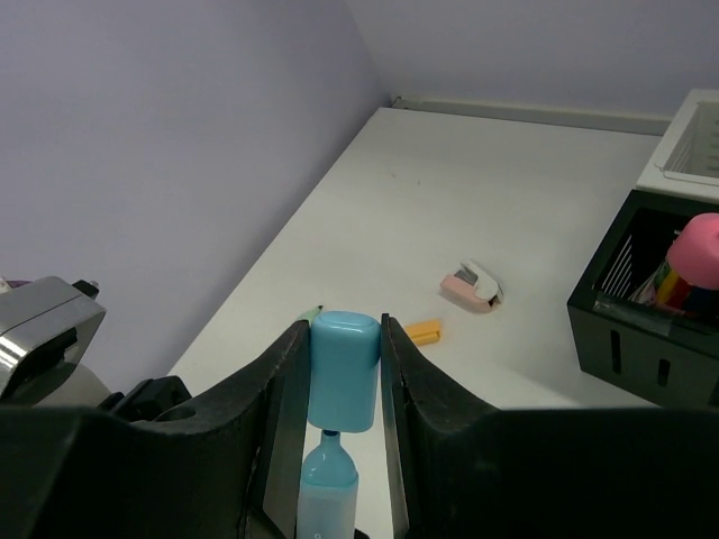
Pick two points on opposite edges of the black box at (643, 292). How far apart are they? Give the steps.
True span ≈ 16.2 cm
Edges: (643, 192), (643, 396)
Span in the image = 396 - 192 = 204 px
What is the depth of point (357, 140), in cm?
75.1
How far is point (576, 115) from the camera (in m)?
0.575
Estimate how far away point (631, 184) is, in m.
0.476
